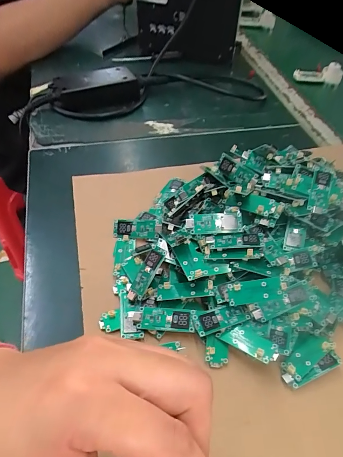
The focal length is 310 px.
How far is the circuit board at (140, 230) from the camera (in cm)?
31.2
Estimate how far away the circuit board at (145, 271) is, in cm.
26.8
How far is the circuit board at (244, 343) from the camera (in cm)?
24.5
